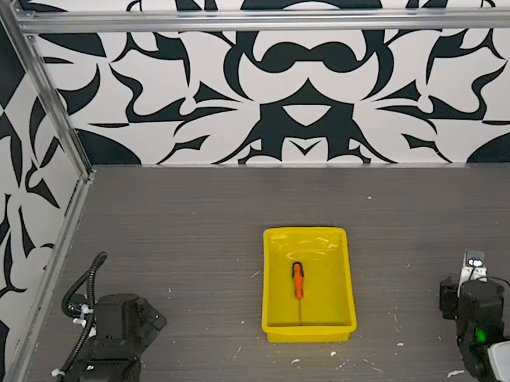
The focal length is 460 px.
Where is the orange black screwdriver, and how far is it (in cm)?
(297, 270), 100.1 cm
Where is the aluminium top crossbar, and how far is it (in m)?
(255, 21), 0.969 m
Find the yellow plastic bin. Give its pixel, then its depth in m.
(327, 316), 0.967 m
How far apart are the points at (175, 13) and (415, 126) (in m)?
0.636
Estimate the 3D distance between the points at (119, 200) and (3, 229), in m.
0.309
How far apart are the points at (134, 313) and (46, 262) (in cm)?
55.1
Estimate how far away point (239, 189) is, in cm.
126.5
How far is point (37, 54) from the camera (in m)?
1.012
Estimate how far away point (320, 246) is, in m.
1.062
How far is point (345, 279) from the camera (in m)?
0.940
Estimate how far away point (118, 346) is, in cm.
65.1
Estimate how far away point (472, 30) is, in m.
0.990
